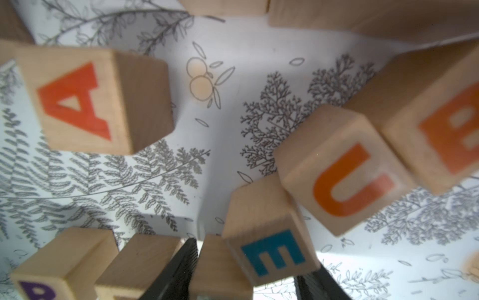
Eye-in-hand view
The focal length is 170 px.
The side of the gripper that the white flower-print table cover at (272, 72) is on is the right.
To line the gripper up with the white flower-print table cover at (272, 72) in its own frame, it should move 1 centimeter right and 8 centimeters up.
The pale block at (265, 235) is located 4 centimeters from the end effector's fingertips.
